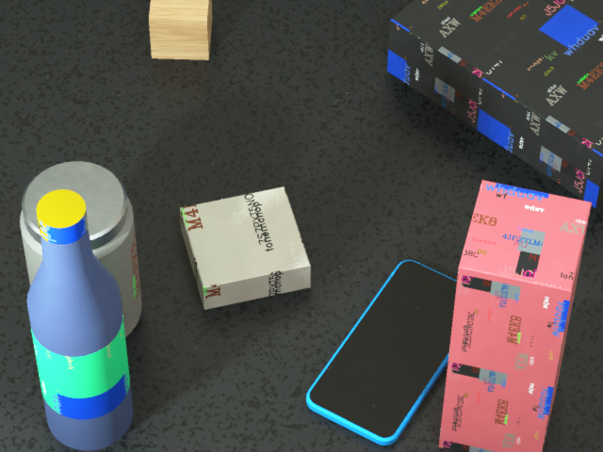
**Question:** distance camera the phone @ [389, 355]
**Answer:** Around 145 centimeters.

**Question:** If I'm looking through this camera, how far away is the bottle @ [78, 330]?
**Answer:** Around 130 centimeters.

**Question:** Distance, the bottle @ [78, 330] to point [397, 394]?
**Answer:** Around 25 centimeters.

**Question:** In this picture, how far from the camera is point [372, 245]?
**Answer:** Around 152 centimeters.

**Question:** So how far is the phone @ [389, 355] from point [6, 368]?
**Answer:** Around 27 centimeters.

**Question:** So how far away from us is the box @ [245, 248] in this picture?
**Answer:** Around 148 centimeters.

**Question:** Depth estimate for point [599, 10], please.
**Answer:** Around 158 centimeters.

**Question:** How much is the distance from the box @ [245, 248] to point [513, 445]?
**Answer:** Around 25 centimeters.

